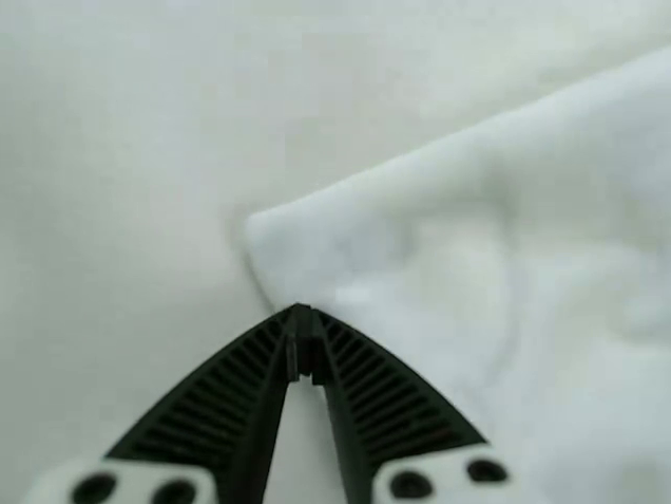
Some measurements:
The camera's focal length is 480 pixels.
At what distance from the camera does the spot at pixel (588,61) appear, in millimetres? 118 mm.
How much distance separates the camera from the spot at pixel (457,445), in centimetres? 8.5 cm.
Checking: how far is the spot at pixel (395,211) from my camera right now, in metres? 0.129 m.
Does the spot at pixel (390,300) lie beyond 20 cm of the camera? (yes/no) No.
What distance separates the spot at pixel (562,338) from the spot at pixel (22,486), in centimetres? 18.1 cm.
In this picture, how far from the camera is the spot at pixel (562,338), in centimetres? 13.6 cm.
